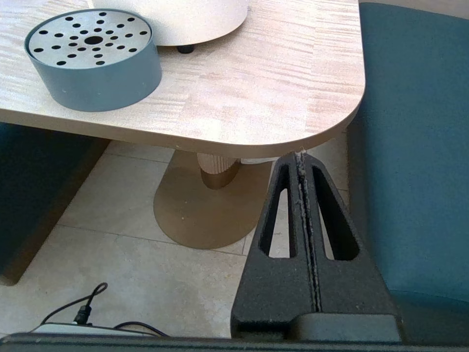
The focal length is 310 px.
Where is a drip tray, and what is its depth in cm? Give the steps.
Position in the image: (94, 58)
Edges: (37, 72), (156, 46)
Size in the image = √((156 − 37)² + (72 − 46)²) = 122 px
Real size ≈ 11.5 cm
Depth = focal length × real size / size in the image = 310 × 11.5 / 122 = 29.2 cm
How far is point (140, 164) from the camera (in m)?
1.19
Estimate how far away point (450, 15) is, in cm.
122.9
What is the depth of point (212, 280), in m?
0.93
